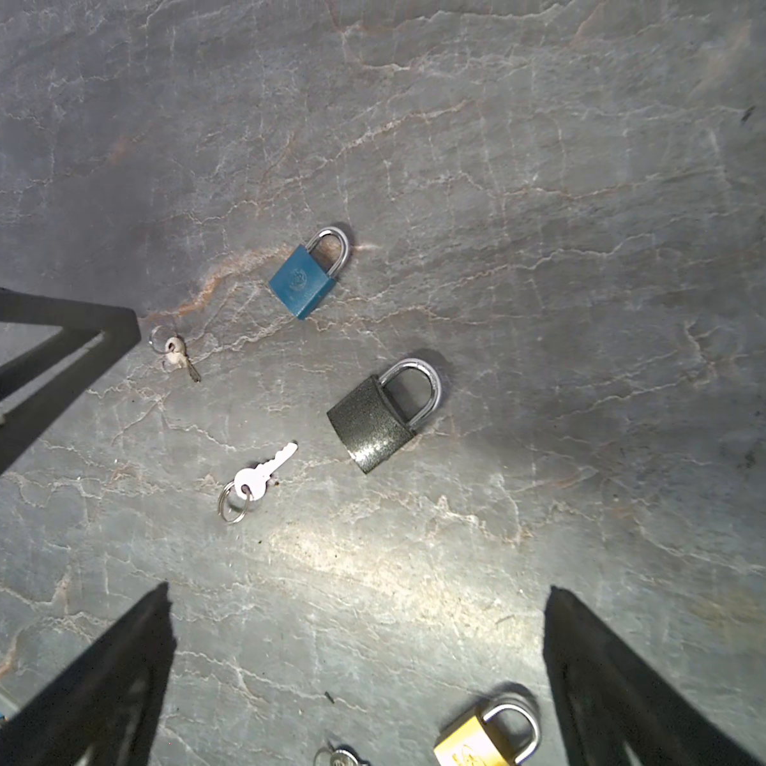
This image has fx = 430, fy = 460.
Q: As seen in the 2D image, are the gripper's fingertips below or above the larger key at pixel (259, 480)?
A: below
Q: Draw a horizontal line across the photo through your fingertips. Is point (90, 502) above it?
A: yes
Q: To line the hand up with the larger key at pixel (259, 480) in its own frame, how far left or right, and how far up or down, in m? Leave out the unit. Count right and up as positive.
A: -0.047, -0.058
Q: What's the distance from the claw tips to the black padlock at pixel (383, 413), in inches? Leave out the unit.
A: 3.8
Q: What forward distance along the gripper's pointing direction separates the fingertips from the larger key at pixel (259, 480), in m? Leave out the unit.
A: 0.110
